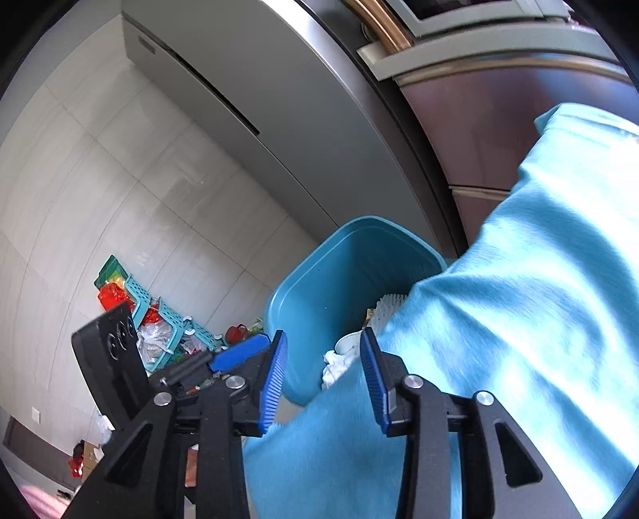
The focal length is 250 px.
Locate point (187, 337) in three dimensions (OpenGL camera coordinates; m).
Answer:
(-0.665, -0.302, -1.072)

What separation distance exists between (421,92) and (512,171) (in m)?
0.268

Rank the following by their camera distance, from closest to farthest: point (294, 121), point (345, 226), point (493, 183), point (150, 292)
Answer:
point (345, 226) → point (493, 183) → point (294, 121) → point (150, 292)

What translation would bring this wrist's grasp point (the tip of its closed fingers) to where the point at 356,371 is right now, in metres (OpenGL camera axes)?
(0.020, -0.020, -0.008)

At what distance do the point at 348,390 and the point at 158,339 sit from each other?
1.148 m

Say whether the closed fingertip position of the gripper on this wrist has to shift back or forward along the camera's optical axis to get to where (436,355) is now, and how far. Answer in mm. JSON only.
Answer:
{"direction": "back", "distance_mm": 18}

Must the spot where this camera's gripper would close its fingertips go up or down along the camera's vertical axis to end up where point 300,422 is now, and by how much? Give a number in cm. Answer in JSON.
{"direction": "down", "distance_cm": 5.7}

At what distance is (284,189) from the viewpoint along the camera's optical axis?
1117 mm

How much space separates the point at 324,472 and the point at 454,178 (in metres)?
0.684

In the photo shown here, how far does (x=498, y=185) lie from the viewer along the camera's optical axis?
459 mm

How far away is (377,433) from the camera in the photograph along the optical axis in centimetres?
10.4

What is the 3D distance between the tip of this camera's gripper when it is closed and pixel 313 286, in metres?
0.234

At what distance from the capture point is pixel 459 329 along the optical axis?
0.109 meters

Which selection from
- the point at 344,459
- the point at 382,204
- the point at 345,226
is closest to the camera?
the point at 344,459

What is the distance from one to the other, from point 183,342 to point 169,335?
0.334 feet

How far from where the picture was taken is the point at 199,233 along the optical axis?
1176 millimetres

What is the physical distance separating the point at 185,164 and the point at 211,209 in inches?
11.33

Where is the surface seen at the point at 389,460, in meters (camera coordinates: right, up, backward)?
(0.033, -0.089, -0.091)

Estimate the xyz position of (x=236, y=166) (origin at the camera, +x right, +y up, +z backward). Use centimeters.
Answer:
(-45.8, 59.8, -117.9)

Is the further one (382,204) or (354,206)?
(354,206)

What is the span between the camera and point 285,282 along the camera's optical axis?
34.1cm

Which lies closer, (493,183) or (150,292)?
(493,183)

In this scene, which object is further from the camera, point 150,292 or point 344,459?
point 150,292

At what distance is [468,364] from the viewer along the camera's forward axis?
0.317 feet

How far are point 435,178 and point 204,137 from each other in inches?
44.38

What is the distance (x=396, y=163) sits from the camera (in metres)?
0.536

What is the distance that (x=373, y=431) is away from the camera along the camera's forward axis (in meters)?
0.106
